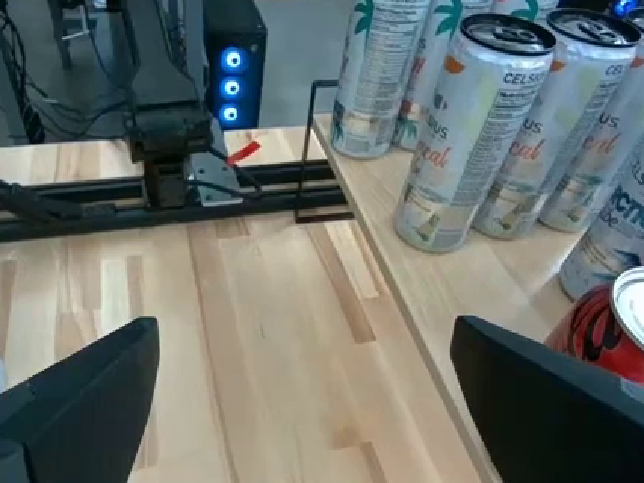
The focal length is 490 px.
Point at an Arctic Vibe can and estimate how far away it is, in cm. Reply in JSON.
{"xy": [501, 55], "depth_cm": 26.4}
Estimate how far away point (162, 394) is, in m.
0.436
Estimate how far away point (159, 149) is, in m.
0.509
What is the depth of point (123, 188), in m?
0.598
